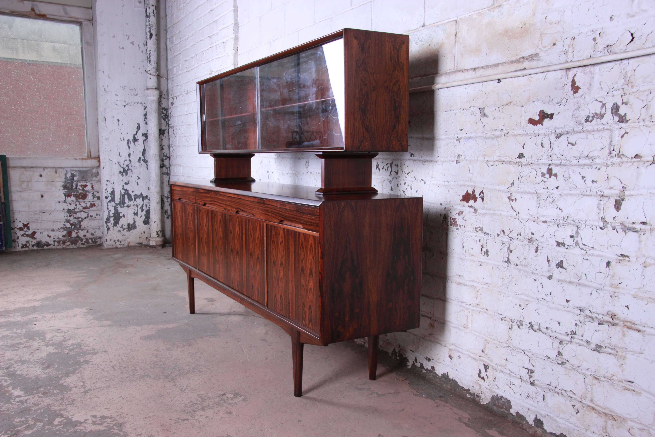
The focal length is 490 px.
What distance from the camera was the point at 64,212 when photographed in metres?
5.59

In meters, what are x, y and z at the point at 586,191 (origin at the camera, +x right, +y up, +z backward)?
(0.92, 0.10, -1.73)

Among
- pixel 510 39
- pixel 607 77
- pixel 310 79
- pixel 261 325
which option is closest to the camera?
pixel 607 77

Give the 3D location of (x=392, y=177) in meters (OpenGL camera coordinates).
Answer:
(0.35, 0.22, -2.60)

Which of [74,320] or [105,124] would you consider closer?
[74,320]

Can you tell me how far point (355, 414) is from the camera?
2.10m

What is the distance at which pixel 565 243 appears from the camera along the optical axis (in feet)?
5.92

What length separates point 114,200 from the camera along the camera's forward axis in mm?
5676

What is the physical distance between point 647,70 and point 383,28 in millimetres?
1376

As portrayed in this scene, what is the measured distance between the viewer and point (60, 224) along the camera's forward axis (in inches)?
220

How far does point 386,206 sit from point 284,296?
0.64 metres

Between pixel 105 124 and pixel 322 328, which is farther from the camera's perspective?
pixel 105 124

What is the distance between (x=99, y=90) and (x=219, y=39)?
189 cm

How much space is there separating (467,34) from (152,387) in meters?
2.19

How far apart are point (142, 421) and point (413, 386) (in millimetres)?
1235

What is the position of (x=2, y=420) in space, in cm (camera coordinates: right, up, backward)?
(-135, -84, -202)

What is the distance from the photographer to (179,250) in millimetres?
3570

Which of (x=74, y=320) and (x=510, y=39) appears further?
(x=74, y=320)

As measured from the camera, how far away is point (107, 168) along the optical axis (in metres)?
5.60

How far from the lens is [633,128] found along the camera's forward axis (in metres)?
1.59

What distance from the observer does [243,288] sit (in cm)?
267

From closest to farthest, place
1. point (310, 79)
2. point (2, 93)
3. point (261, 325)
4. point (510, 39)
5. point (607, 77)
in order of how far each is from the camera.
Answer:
point (607, 77), point (510, 39), point (310, 79), point (261, 325), point (2, 93)

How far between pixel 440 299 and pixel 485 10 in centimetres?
131
